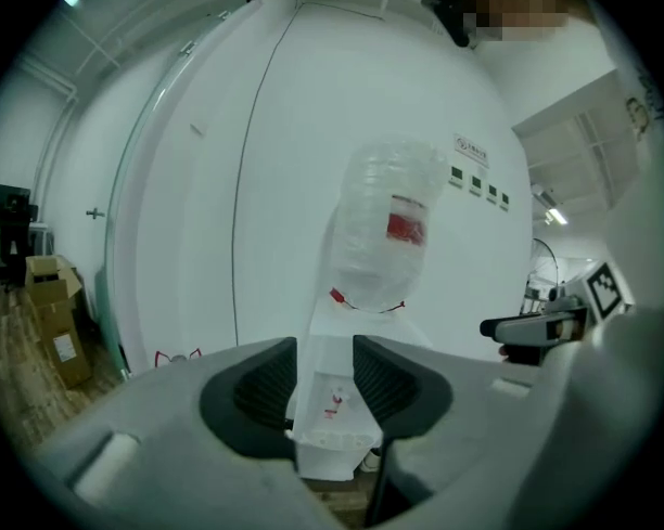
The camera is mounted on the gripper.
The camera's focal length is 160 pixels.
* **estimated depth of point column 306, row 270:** 58.0 cm
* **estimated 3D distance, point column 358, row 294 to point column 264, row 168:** 55.1 cm
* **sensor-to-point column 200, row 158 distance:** 49.2 cm
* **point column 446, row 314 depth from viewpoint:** 64.8 cm
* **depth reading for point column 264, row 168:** 52.7 cm
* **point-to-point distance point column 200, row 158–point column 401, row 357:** 87.2 cm
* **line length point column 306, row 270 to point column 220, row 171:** 52.1 cm
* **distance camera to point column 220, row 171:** 51.0 cm
